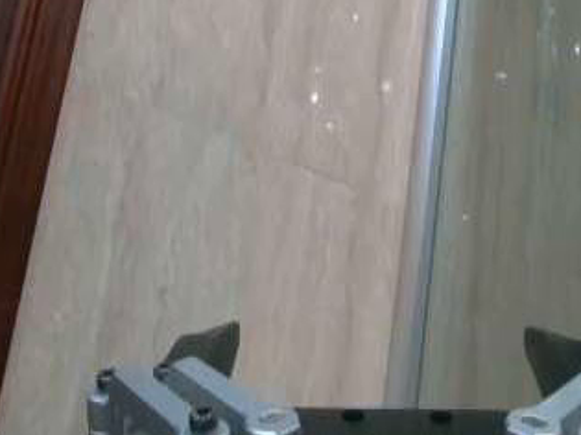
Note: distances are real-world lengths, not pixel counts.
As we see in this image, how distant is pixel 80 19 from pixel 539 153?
0.646 metres

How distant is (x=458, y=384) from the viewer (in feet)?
2.582

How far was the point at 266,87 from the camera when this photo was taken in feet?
2.584

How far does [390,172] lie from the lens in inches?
34.72

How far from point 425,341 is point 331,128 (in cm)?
25.9

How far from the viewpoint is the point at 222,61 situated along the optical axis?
759mm

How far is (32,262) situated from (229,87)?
268 mm

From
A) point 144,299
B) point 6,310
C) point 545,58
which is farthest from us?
point 545,58

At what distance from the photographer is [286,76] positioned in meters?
0.802

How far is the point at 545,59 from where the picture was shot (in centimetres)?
91.9

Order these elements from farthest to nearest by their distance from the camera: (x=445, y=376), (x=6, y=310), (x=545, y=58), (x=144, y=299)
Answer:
(x=545, y=58) > (x=445, y=376) > (x=144, y=299) > (x=6, y=310)

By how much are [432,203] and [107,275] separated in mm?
457

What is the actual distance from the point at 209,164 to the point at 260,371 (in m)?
0.201

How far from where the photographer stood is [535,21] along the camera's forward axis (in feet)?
3.118

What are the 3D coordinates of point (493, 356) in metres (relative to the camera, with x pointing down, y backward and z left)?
(0.136, -0.774, -0.266)

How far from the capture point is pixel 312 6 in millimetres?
825

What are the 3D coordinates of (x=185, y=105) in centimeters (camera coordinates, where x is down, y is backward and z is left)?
(-10.1, -73.5, 12.3)

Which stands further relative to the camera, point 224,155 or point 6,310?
point 224,155

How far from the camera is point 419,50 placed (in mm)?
920

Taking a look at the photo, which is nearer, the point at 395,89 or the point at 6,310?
the point at 6,310

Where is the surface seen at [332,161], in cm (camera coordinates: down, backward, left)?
(-5.9, -83.3, -6.2)

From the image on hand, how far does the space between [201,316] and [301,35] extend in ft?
1.009

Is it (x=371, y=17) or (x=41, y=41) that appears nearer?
(x=41, y=41)
